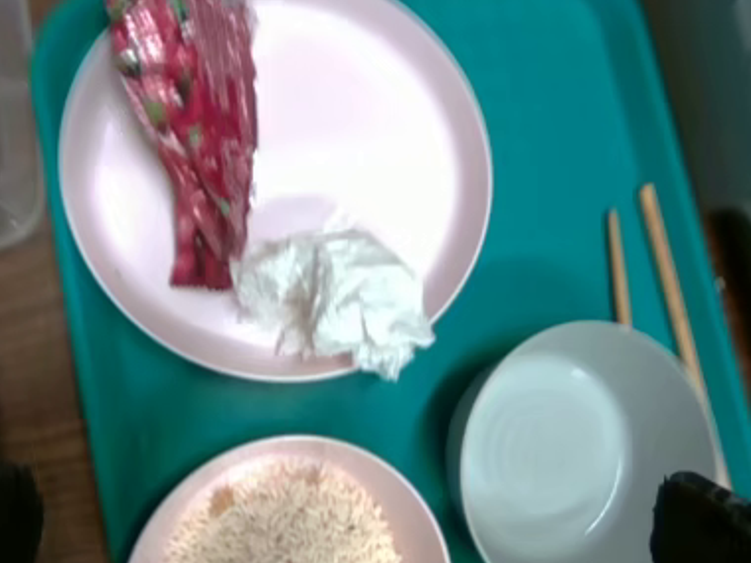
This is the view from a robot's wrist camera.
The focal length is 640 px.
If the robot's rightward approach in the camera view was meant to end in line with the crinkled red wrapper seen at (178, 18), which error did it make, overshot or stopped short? Overshot
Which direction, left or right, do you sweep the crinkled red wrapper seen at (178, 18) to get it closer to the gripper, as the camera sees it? Right
